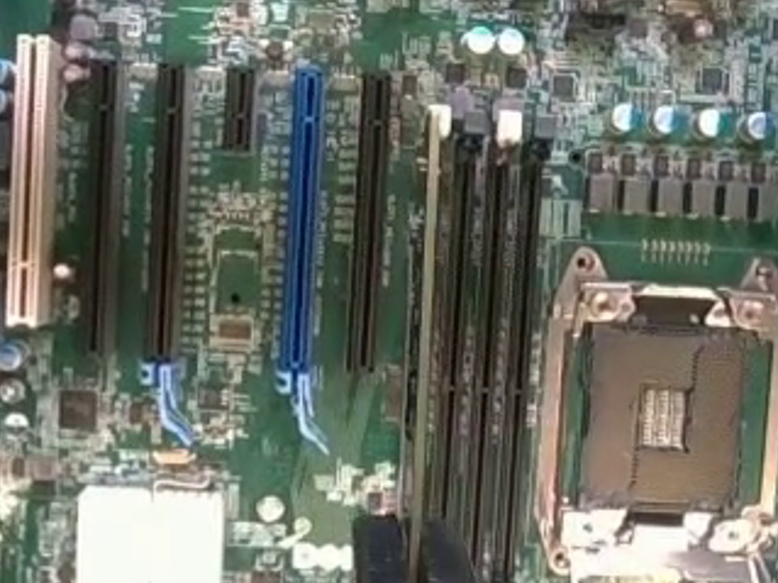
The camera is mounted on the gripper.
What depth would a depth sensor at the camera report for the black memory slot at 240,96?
The estimated depth of the black memory slot at 240,96 from the camera is 11.2 inches.
